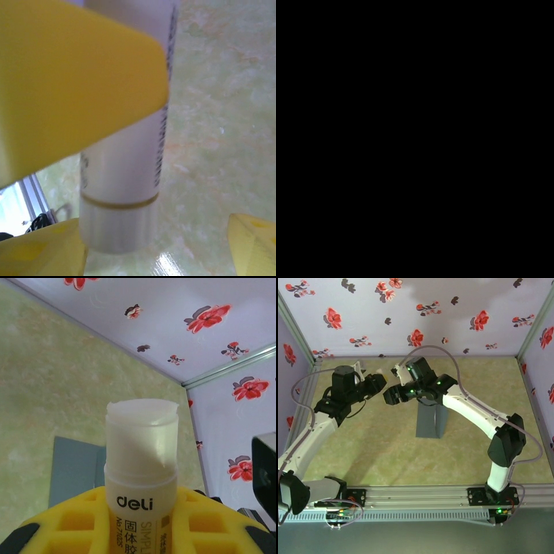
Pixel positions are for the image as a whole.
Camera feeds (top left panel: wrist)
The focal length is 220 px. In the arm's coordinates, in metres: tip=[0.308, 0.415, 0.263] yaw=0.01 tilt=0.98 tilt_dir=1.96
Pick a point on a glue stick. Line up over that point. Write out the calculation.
Glue stick: at (123, 172)
Where the gripper would land: (158, 226)
Offset right in the picture ≈ 0.015 m, after correcting for the viewing angle (in raw pixels, the point is left of the landing spot)
Offset up in the picture ≈ 0.010 m
Picture right, in the arm's axes = (cos(yaw), sin(yaw)) = (cos(0.01), sin(0.01)) = (1.000, 0.010)
Picture up, in the arm's axes = (-sin(yaw), cos(yaw)) = (-0.010, 1.000)
Move = offset right × picture right + offset up × picture up = 0.015 × (1.000, 0.010) + 0.010 × (-0.010, 1.000) = (0.015, 0.010) m
Goal = tip + move = (0.308, 0.415) + (0.015, 0.010) = (0.323, 0.425) m
Distance to move = √(0.015² + 0.010²) = 0.018 m
Lined up to begin with (within 0.02 m)? 0.018 < 0.02, so yes
